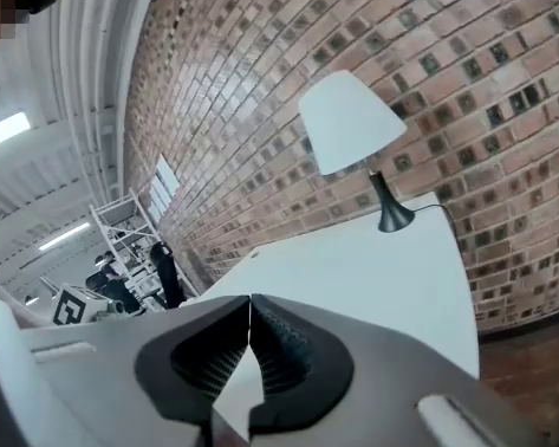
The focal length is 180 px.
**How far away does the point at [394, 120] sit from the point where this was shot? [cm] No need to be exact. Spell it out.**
twenty-eight centimetres

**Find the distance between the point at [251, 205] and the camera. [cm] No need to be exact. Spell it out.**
eighty-four centimetres

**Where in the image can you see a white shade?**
[350, 125]

